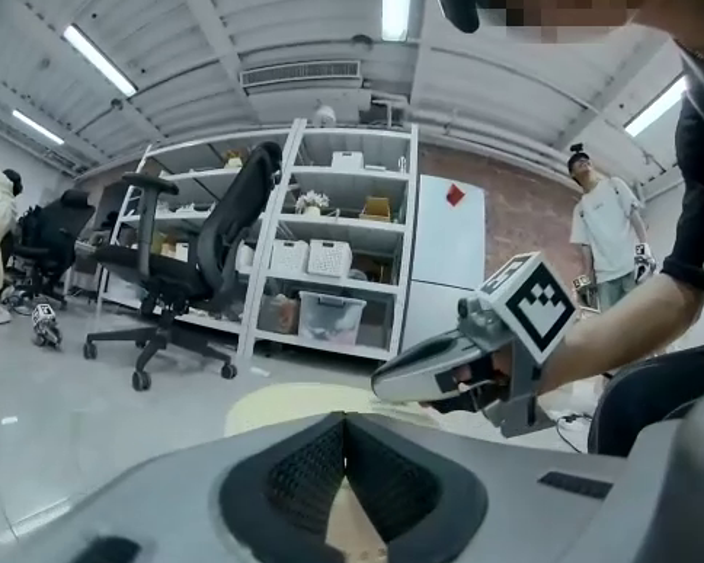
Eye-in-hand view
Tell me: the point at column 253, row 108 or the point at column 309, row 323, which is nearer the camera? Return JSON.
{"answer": "point at column 309, row 323"}

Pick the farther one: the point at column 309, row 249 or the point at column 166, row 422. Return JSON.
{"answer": "point at column 309, row 249"}

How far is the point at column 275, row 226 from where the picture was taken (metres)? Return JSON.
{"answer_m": 1.53}

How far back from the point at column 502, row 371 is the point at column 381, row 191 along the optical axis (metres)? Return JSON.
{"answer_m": 1.60}

